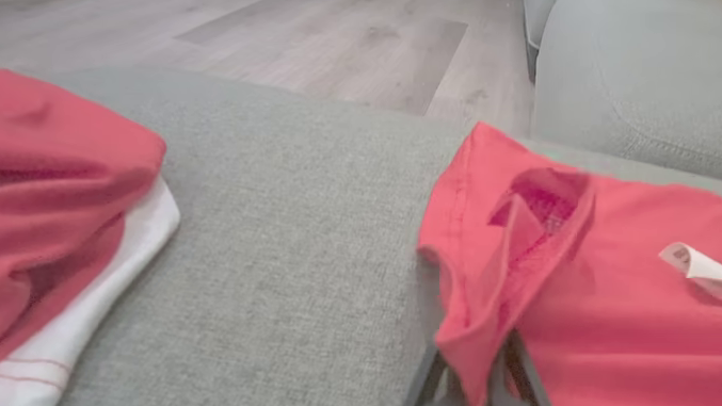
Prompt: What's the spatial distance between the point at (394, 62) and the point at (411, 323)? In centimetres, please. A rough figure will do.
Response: 155

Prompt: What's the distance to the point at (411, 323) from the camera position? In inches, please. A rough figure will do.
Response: 7

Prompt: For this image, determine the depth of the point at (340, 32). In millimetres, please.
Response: 1848

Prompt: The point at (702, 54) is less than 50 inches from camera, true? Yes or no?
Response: Yes.

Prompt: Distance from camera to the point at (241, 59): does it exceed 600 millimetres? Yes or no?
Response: Yes.

